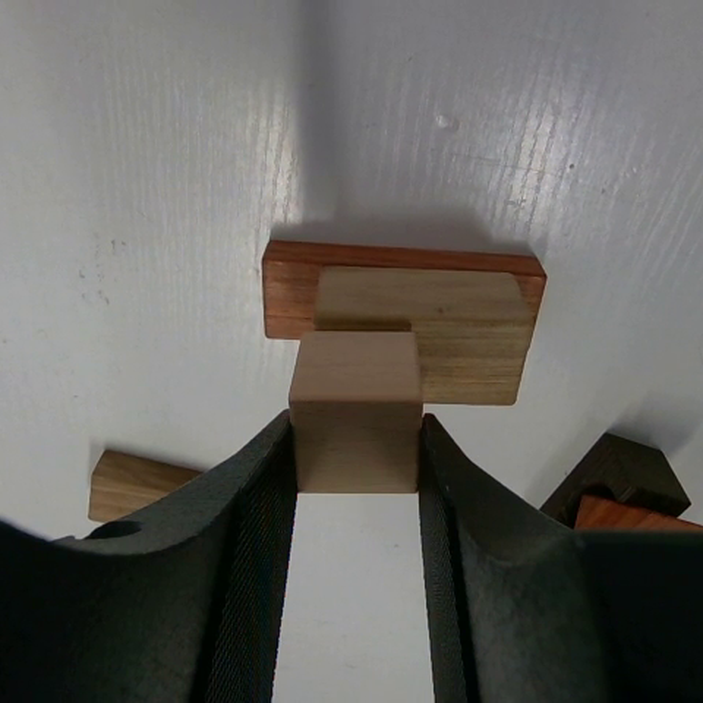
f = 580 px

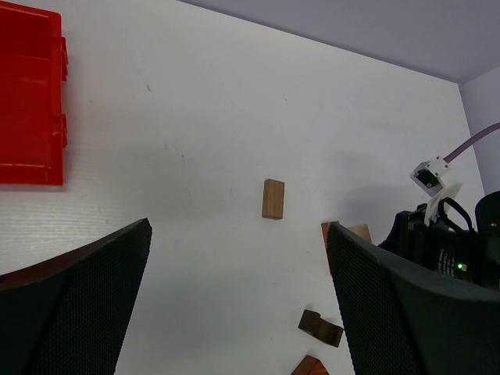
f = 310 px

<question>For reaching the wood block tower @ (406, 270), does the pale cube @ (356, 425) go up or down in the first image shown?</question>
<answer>up</answer>
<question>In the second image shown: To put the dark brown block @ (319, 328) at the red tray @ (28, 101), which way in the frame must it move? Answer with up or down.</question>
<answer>up</answer>
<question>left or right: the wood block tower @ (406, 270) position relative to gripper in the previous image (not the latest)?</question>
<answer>right</answer>
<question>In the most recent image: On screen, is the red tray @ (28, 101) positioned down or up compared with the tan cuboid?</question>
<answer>up</answer>
